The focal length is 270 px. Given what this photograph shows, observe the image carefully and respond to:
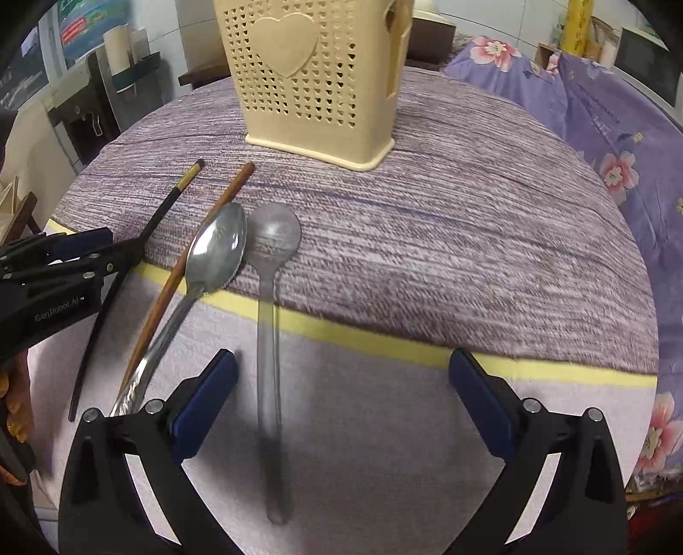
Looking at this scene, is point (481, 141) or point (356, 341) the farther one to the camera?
point (481, 141)

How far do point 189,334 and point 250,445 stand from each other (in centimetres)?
6.5

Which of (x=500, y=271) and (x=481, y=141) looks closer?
(x=500, y=271)

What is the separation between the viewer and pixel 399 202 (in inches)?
6.66

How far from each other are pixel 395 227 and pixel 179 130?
305mm

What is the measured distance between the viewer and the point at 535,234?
15.3 cm

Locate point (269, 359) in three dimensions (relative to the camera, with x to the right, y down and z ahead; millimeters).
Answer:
(-33, 38, 115)

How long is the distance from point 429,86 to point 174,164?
373 mm

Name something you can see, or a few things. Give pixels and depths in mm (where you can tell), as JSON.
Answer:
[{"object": "black chopstick", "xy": [162, 210], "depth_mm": 172}, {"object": "metal spoon", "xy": [218, 252], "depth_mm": 126}, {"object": "purple floral cloth", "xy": [601, 127]}, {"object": "brown wooden chopstick", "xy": [168, 290], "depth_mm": 130}, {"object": "clear plastic spoon", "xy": [272, 342]}]

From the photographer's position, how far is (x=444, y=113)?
0.258 meters

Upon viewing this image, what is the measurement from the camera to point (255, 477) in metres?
0.085

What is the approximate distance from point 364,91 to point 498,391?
170 millimetres

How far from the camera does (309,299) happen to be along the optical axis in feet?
0.434

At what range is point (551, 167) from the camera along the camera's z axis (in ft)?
0.686

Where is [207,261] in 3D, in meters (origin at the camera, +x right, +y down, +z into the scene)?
(-0.070, -0.008, 0.126)

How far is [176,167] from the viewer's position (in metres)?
0.204

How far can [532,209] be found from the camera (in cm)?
17.1

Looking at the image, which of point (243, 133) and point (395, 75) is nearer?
point (395, 75)
